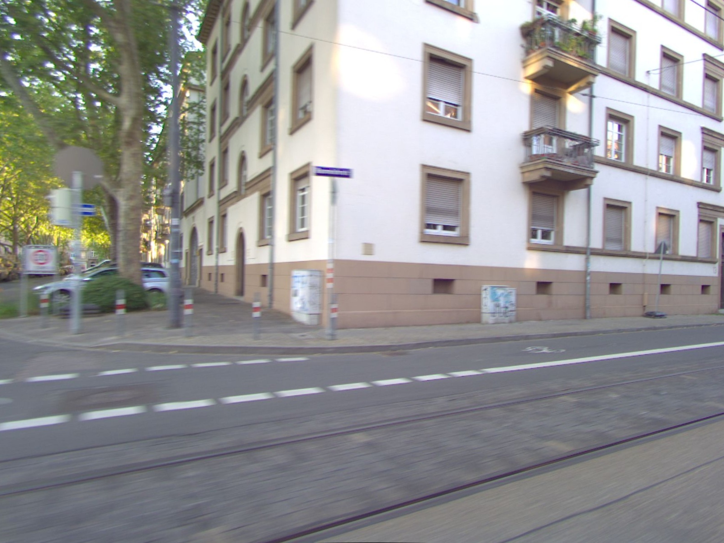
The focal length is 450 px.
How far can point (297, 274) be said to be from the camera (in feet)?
39.0

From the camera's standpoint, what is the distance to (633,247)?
55.9ft

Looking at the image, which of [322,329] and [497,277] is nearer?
[322,329]

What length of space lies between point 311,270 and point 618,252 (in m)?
12.4

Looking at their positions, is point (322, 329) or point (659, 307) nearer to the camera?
point (322, 329)

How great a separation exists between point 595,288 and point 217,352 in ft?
45.3

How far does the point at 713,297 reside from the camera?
2038cm

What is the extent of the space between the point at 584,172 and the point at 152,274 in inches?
610

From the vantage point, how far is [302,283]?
1148 centimetres

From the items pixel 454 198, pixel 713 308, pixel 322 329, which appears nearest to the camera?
pixel 322 329

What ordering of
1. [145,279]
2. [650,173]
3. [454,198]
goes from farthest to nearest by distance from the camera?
[650,173]
[145,279]
[454,198]

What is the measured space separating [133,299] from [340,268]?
258 inches

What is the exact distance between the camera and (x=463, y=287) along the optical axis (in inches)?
511

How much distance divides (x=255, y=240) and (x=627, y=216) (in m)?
14.2

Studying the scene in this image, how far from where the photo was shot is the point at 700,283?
66.6ft

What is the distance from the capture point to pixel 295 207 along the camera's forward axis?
13.8 meters

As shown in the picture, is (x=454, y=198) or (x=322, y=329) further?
(x=454, y=198)

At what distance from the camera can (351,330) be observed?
10.1m

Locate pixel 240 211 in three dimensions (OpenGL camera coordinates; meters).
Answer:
(-5.15, 2.44, -19.08)

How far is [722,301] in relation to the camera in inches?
842

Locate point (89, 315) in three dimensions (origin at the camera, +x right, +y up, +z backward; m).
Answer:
(-6.93, -1.08, -11.56)

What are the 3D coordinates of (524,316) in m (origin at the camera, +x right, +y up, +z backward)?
(5.11, -1.38, -13.87)

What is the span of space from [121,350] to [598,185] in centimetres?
1588
